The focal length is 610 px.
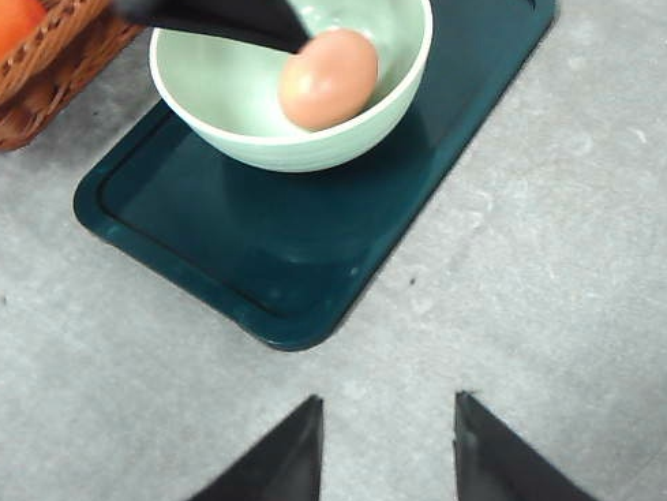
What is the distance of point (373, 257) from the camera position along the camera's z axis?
29.9 cm

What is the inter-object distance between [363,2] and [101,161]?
6.51 inches

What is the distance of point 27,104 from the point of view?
1.151 feet

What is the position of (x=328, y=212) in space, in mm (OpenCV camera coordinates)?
(-3, -20, 318)

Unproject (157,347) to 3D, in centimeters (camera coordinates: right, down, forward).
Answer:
(-8.3, 4.6, 30.1)

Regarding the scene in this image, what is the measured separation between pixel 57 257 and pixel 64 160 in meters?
0.062

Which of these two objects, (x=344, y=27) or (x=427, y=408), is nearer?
(x=427, y=408)

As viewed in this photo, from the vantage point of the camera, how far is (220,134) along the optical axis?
0.905 feet

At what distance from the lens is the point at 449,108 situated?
0.338m

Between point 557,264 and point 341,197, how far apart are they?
0.114m

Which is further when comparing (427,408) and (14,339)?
(14,339)

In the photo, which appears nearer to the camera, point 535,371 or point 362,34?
point 535,371

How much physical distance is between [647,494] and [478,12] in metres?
0.275

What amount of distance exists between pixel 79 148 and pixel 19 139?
31 mm

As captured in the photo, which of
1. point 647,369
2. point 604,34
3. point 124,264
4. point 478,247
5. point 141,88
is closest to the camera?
point 647,369

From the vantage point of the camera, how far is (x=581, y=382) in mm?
262

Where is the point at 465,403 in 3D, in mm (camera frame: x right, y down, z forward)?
(26, 30, 118)

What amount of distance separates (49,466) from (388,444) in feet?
0.490

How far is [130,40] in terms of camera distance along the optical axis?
1.312ft

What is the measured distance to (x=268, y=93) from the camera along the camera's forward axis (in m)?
0.344

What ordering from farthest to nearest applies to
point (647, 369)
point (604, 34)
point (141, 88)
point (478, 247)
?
point (141, 88) → point (604, 34) → point (478, 247) → point (647, 369)

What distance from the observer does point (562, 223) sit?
0.981ft

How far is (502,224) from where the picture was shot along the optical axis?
0.304 m
